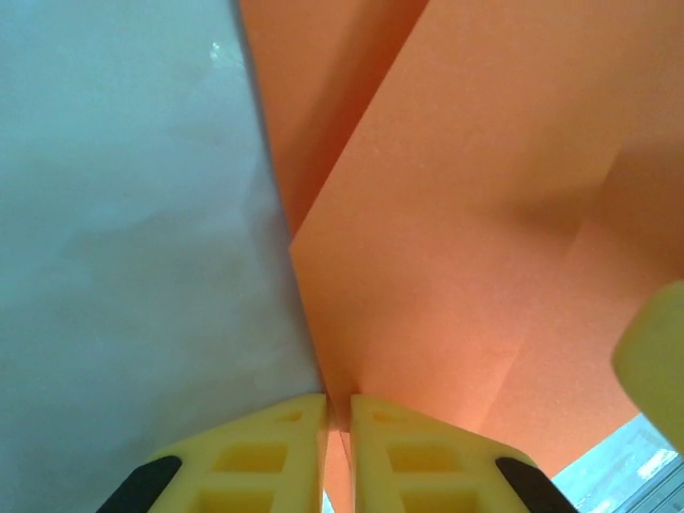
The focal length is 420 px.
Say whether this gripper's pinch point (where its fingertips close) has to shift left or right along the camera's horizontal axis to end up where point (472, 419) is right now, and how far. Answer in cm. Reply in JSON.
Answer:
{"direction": "right", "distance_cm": 3.7}

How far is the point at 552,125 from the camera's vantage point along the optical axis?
0.272 ft

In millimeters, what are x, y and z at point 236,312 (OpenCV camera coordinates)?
(-17, 9, 74)

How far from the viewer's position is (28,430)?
65mm

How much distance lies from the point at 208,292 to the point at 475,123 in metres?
0.056

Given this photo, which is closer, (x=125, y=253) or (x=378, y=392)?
(x=125, y=253)

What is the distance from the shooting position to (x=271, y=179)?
68mm

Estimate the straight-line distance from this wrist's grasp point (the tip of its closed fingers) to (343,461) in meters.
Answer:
0.017

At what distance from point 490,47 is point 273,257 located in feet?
0.170

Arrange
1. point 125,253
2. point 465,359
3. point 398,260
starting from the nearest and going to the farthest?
point 125,253 → point 398,260 → point 465,359

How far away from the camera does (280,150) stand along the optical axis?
6.6 centimetres

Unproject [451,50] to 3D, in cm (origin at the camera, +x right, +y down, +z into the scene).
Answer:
(1.9, -3.5, 6.9)

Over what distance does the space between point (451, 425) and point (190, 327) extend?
49 millimetres

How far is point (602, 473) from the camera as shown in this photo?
0.627ft

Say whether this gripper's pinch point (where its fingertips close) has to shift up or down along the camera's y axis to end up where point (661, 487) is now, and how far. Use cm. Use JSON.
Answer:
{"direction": "down", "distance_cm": 10.0}

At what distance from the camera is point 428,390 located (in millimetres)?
103

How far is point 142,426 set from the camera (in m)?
0.074

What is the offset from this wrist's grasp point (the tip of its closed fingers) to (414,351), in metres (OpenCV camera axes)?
(0.017, -0.014, 0.001)

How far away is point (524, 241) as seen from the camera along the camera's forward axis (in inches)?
3.67

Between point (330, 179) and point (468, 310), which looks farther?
point (468, 310)

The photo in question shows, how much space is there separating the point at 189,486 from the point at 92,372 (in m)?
0.025

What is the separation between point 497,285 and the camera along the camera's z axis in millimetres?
97

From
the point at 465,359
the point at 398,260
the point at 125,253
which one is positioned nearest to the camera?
the point at 125,253

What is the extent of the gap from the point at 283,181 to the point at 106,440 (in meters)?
0.054

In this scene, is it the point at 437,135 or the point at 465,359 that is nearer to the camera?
the point at 437,135

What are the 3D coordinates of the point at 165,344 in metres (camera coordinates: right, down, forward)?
(-0.029, 0.014, 0.070)
